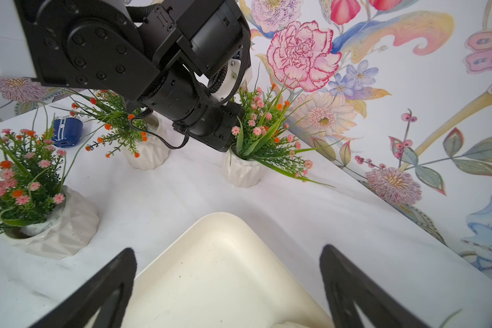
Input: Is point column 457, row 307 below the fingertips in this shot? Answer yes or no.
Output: Yes.
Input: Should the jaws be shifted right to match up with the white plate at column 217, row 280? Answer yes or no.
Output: No.
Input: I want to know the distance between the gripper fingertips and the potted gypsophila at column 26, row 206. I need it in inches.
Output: About 9.6 in from the potted gypsophila at column 26, row 206.
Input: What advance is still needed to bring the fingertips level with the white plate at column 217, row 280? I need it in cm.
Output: Looks like 11.2 cm.
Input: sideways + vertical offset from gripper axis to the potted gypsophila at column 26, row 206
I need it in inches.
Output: It's 8.7 in left and 1.9 in down.
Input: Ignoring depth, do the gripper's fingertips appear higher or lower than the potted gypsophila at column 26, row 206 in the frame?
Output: In the frame, the gripper's fingertips appear lower than the potted gypsophila at column 26, row 206.
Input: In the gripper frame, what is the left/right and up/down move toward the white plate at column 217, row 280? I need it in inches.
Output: It's 0.5 in left and 7.8 in down.
